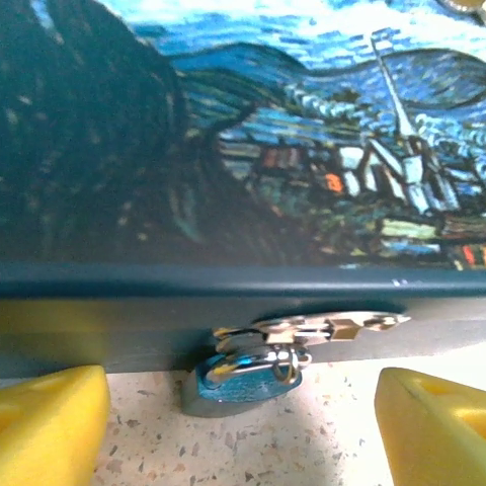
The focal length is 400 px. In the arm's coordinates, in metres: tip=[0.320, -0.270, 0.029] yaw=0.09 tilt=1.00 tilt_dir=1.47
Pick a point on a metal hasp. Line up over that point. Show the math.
Metal hasp: pixel (259, 361)
Where the gripper would land: (241, 387)
Error right in the picture ≈ -0.001 m
Error up in the picture ≈ 0.002 m
Picture right, in the arm's axes = (cos(yaw), sin(yaw)) = (cos(0.09), sin(0.09)) = (0.996, 0.090)
Picture up, in the arm's axes = (-sin(yaw), cos(yaw)) = (-0.090, 0.996)
Move = error right × picture right + error up × picture up = -0.001 × (0.996, 0.090) + 0.002 × (-0.090, 0.996) = (-0.001, 0.002) m
Goal = tip + move = (0.320, -0.270) + (-0.001, 0.002) = (0.319, -0.268) m
Distance to move = √((-0.001)² + 0.002²) = 0.002 m
Lined up already (within 0.02 m)? 0.002 < 0.02, so yes
